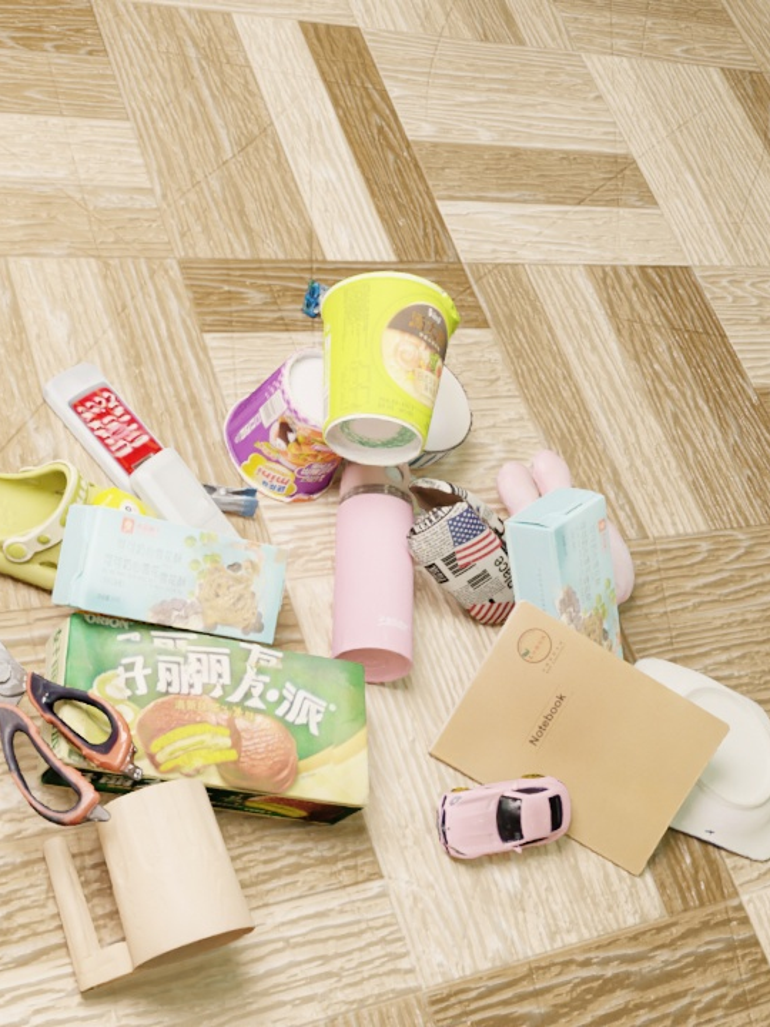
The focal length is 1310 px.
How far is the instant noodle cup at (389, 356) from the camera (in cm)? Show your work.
Endpoints: (388, 270), (388, 466)
Physical size ≈ 15.4 cm
Apparent size = 466 − 270 = 196 px
Distance from the camera = focal length × physical size ÷ apparent size = 1310 × 15.4 ÷ 196 = 102.9 cm
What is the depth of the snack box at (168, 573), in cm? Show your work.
Endpoints: (59, 552), (283, 594)
Physical size ≈ 16.8 cm
Apparent size = √((283 − 59)² + (594 − 552)²) = 228 px
Distance from the camera = focal length × physical size ÷ apparent size = 1310 × 16.8 ÷ 228 = 96.5 cm
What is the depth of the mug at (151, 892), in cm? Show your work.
Endpoints: (58, 914), (228, 852)
Physical size ≈ 12.0 cm
Apparent size = √((228 − 58)² + (914 − 852)²) = 181 px
Distance from the camera = focal length × physical size ÷ apparent size = 1310 × 12.0 ÷ 181 = 86.9 cm
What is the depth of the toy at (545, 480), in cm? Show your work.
Endpoints: (513, 461), (624, 602)
Physical size ≈ 16.4 cm
Apparent size = √((624 − 513)² + (602 − 461)²) = 179 px
Distance from the camera = focal length × physical size ÷ apparent size = 1310 × 16.4 ÷ 179 = 120.0 cm
